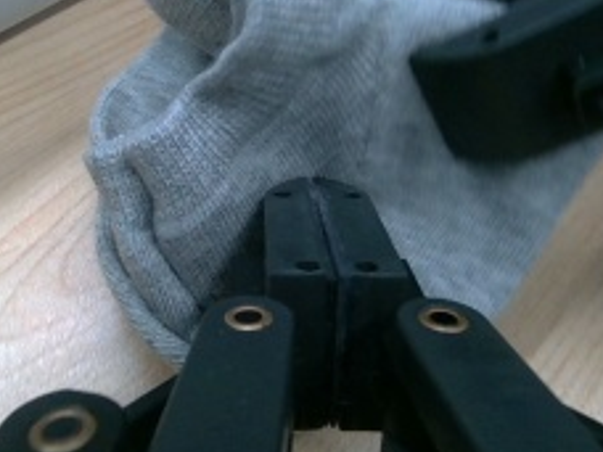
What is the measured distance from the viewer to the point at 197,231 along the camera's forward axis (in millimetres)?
87

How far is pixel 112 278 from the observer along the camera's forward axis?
0.094 meters

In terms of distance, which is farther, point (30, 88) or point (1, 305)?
point (30, 88)

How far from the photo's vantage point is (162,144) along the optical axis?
80 mm

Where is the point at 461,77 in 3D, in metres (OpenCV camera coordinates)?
(0.023, -0.022, 0.084)

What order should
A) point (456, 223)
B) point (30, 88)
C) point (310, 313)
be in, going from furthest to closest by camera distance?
point (30, 88) → point (456, 223) → point (310, 313)

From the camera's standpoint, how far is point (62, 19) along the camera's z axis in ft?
0.498

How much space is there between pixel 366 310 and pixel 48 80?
0.110 metres

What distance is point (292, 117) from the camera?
0.282ft

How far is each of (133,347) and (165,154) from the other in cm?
4.5

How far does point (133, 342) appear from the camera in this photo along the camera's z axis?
108 millimetres

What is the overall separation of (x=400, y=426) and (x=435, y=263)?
3.5 cm

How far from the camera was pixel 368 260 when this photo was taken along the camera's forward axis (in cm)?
7.4

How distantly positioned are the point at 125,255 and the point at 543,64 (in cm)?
6.7

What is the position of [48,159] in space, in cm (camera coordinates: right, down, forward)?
(-5.9, -1.5, 12.8)

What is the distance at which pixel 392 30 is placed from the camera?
0.088m

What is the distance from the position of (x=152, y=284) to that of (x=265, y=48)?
0.040 meters

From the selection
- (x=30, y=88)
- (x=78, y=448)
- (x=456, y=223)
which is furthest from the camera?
(x=30, y=88)

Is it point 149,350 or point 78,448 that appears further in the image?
point 149,350

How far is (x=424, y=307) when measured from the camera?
0.223 feet

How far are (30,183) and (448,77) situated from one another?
0.092 metres

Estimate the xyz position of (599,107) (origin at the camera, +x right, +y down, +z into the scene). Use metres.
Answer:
(0.041, -0.017, 0.082)
